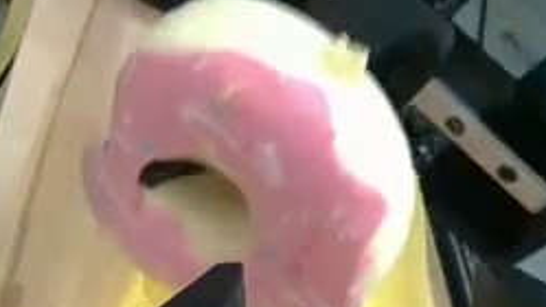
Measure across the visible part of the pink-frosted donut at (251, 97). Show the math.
Actual size ≈ 6.3 cm
Edge pixels: (117, 88), (405, 238)
Size in the image = √((405 − 117)² + (238 − 88)²) = 325 px
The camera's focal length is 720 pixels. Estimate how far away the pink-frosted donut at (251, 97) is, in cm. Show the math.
Distance = focal length × actual size / size in the image = 720 × 6.3 / 325 = 14.0 cm
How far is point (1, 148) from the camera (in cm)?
44.4
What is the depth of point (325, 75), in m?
0.130
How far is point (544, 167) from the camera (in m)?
0.196
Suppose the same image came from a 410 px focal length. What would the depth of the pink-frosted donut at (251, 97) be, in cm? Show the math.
Distance = focal length × actual size / size in the image = 410 × 6.3 / 325 = 7.9 cm
